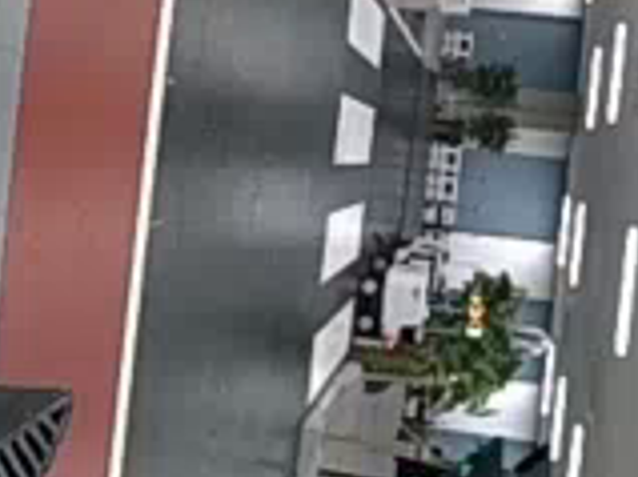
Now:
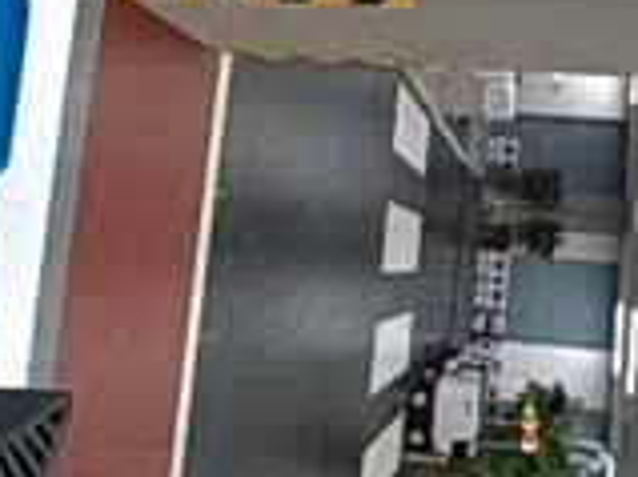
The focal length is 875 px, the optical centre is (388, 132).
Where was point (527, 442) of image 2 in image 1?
[473, 328]
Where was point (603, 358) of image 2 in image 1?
[549, 250]
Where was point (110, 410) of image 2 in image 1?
[61, 294]
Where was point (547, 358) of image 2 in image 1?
[495, 249]
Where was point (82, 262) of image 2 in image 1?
[28, 148]
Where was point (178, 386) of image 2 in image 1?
[129, 272]
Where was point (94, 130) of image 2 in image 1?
[37, 13]
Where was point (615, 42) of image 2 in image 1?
out of view
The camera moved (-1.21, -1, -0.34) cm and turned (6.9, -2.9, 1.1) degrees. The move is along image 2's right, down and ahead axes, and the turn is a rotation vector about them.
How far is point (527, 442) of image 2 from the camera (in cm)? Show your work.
Same point in image 1: (473, 328)
Lens distortion: small
Corrected for the turn = (473, 328) rotated by (-6.9, 2.9, -1.1) degrees = (527, 442)
Disparity in x = 527 - 527 = 0 px, too small to triangulate
Estimated depth: about 852.0 cm
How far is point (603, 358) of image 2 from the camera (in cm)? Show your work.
Same point in image 1: (549, 250)
Lens distortion: small
Corrected for the turn = (549, 250) rotated by (-6.9, 2.9, -1.1) degrees = (603, 358)
Disparity in x = 603 - 603 = 0 px, too small to triangulate
Estimated depth: about 999.3 cm
